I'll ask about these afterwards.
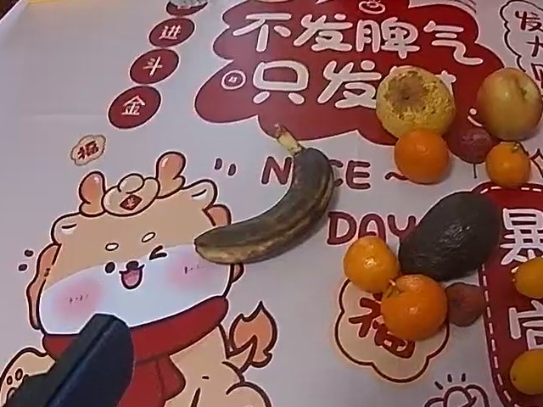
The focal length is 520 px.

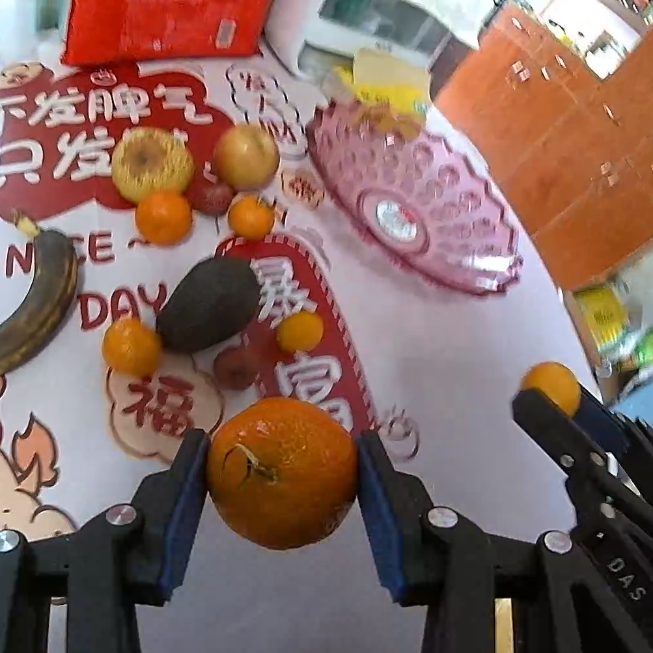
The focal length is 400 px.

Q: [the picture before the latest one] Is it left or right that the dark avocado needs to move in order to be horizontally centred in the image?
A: left
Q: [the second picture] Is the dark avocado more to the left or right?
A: left
